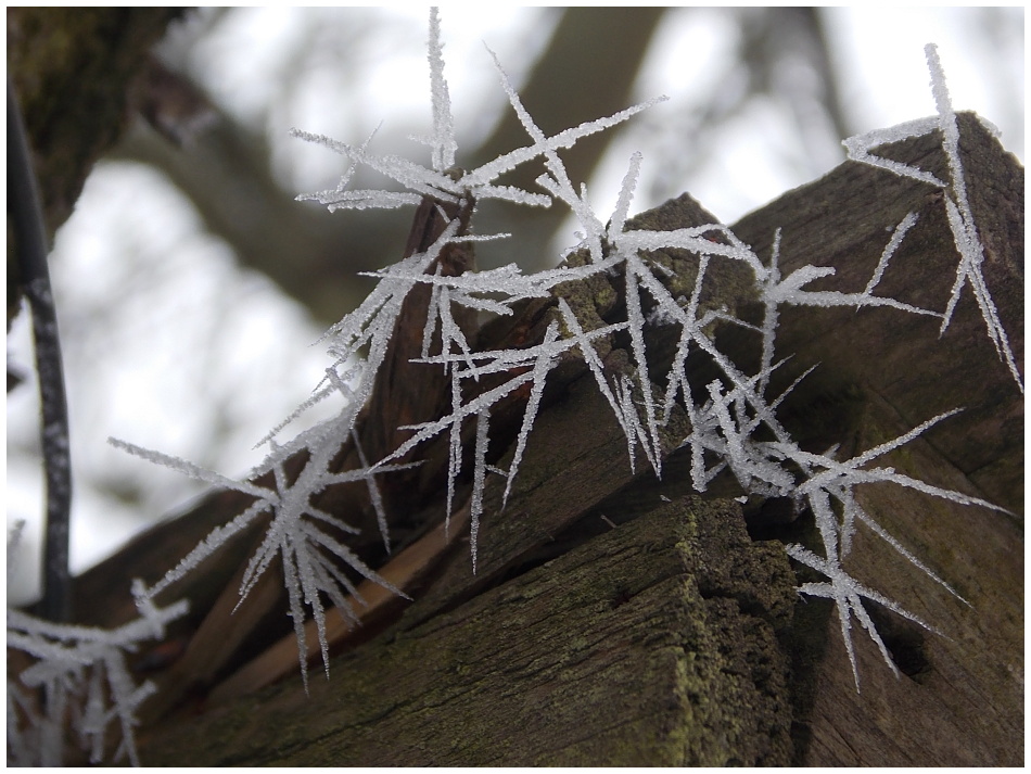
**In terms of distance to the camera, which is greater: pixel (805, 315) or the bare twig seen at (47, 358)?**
The bare twig seen at (47, 358) sits farther back.

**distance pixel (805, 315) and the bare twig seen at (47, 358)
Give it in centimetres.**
About 10.9 centimeters.

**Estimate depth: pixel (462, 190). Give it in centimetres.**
Close to 12.5 centimeters.

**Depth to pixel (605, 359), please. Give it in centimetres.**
12.3 centimeters, roughly.

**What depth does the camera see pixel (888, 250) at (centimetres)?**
The camera is 12.7 centimeters from pixel (888, 250).

